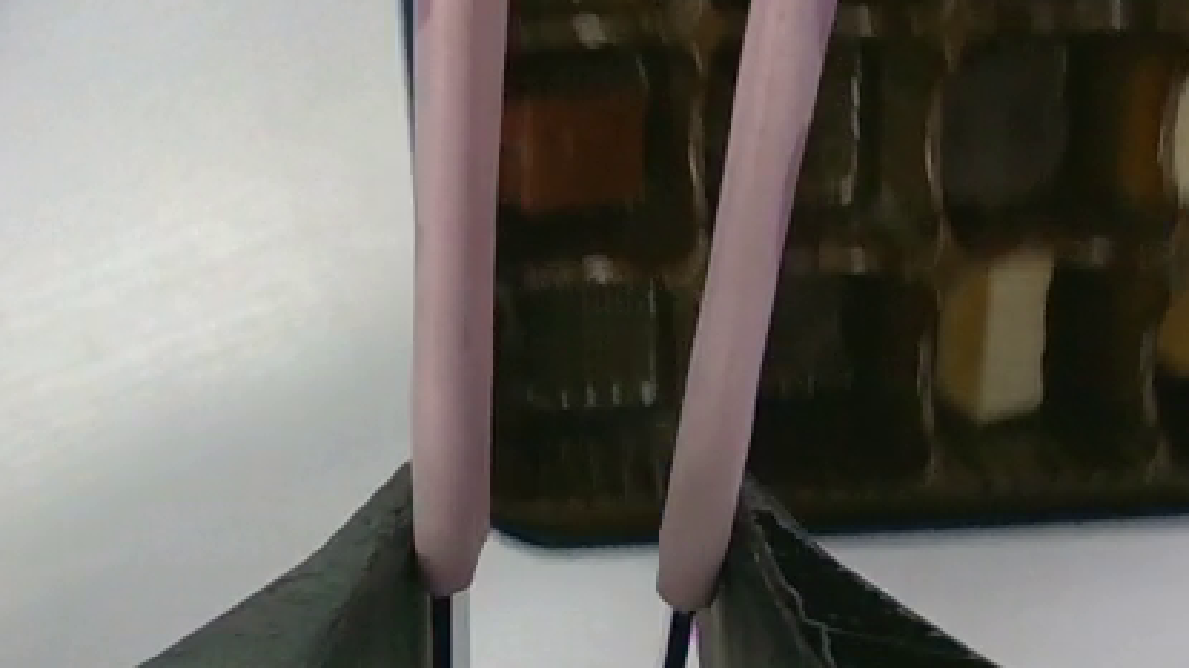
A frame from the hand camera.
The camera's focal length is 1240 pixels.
[request] Can I get the width of the chocolate at (1007, 104) in millimeters? Reply in plain English.
[reply] About 23 mm, judging by the image.
[request] How much distance separates the camera from the chocolate at (1007, 104) in millimeters? Reply in plain English.
[reply] Close to 227 mm.
